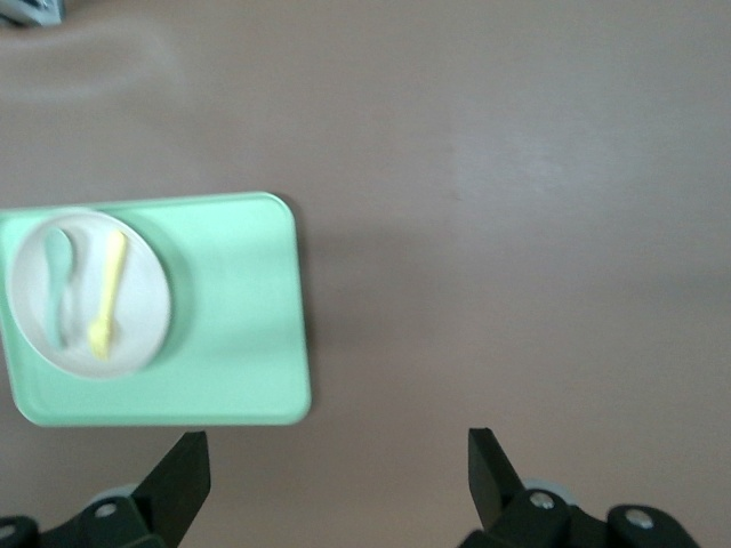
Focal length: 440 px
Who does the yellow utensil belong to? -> I can't tell from the photo who owns it.
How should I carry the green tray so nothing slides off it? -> Keep it level, gripping opposite edges.
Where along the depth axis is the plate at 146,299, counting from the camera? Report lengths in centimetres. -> 51.2 centimeters
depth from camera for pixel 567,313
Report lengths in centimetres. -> 46.5 centimeters
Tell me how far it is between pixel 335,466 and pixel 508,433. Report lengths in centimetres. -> 20.5 centimeters
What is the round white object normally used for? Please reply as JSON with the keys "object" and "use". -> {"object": "plate", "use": "serving or holding food"}
